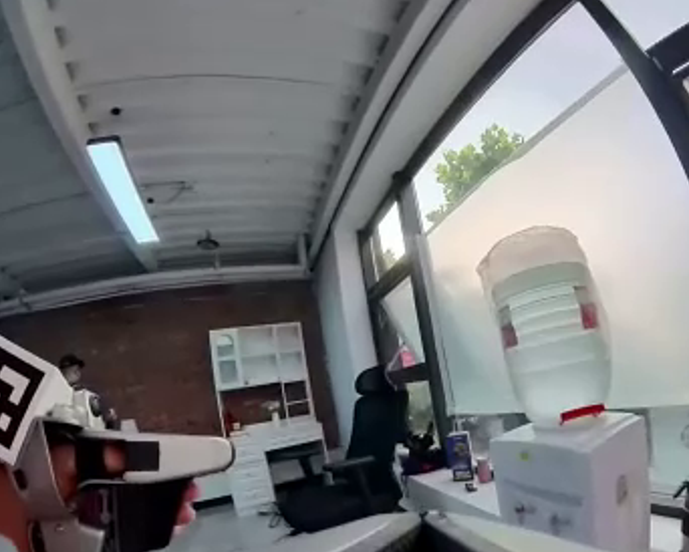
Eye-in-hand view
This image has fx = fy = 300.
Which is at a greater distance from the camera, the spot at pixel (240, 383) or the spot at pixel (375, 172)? The spot at pixel (240, 383) is deeper.
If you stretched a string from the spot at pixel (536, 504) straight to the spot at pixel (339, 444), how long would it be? Around 3.2 meters, point to point.
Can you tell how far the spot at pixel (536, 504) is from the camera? Close to 0.4 meters.
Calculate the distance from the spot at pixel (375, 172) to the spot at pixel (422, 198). I'd say 0.4 meters.
